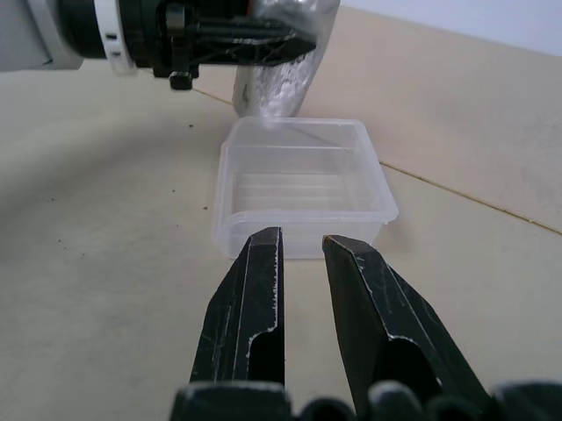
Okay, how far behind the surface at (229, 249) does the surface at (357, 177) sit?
0.043 m
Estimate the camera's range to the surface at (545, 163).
0.302 m
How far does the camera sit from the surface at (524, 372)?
0.172 m
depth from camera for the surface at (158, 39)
0.180 m
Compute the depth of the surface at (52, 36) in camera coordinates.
0.179 m
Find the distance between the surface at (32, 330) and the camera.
0.173 m
